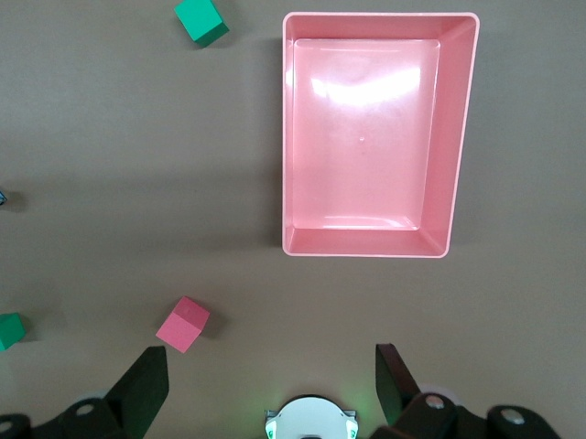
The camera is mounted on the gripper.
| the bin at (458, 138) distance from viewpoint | 47.9 cm |
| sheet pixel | no sheet in this image |
